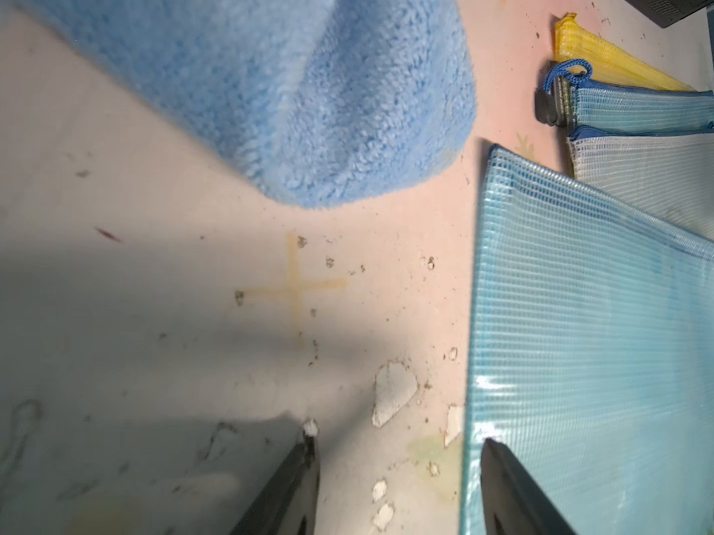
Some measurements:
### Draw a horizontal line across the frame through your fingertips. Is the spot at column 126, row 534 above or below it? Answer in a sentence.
In the frame, the spot at column 126, row 534 is below the fingertips.

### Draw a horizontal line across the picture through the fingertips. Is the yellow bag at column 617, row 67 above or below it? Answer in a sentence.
The yellow bag at column 617, row 67 appears above the fingertips in the picture.

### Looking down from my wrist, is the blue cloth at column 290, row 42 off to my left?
Yes

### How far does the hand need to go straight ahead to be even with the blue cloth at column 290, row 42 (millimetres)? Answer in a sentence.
Along where the gripper points, the separation between its tips and the blue cloth at column 290, row 42 is 28 mm.

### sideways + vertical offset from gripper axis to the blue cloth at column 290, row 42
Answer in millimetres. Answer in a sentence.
Aligning the claw with the blue cloth at column 290, row 42 in the gripper's frame takes 25 mm left and 94 mm up.

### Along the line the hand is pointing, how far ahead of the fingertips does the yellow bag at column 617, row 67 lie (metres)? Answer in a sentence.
In the pointing direction, the distance still to close between the jaws and the yellow bag at column 617, row 67 is 0.214 m.

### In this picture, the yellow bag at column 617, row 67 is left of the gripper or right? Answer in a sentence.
In this image, the yellow bag at column 617, row 67 sits on the gripper's right.

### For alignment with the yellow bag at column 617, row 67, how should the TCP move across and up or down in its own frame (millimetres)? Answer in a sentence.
The alignment correction needed for the yellow bag at column 617, row 67 in the gripper's own frame is 160 mm right and 90 mm up.

